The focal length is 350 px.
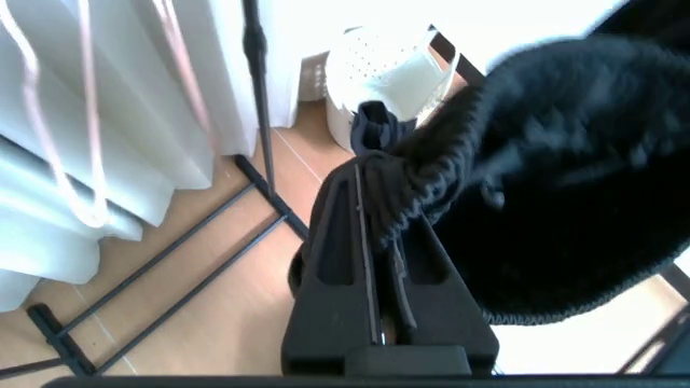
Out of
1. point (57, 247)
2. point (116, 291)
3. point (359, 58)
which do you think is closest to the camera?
point (57, 247)

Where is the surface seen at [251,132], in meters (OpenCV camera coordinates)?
(-0.312, -0.215, 1.237)

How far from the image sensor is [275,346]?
114.5 centimetres

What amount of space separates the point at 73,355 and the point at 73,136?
743 millimetres

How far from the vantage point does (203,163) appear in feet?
3.720

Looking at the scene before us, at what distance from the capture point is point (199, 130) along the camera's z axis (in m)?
1.067

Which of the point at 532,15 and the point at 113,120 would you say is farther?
the point at 532,15

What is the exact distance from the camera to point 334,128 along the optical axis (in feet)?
4.287

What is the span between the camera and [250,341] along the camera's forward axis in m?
1.141

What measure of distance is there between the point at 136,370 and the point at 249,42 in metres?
1.052

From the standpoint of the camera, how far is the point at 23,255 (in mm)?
804

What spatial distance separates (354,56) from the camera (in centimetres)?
130.6

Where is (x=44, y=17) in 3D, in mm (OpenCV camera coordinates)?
(-410, -243, 488)

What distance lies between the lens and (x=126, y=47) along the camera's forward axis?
0.615 m

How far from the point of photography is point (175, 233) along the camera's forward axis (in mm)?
1209

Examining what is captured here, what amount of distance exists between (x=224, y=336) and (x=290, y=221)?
0.432 metres

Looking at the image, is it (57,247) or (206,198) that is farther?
(206,198)

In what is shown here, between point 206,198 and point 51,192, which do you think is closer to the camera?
point 51,192

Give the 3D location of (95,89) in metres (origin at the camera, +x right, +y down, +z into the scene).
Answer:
(-0.453, -0.190, 0.647)

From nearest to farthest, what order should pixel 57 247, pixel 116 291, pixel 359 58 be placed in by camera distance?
pixel 57 247 → pixel 116 291 → pixel 359 58

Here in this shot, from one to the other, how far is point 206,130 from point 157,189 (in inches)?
9.25

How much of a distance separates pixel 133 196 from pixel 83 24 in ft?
1.817

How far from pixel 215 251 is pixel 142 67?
697 millimetres
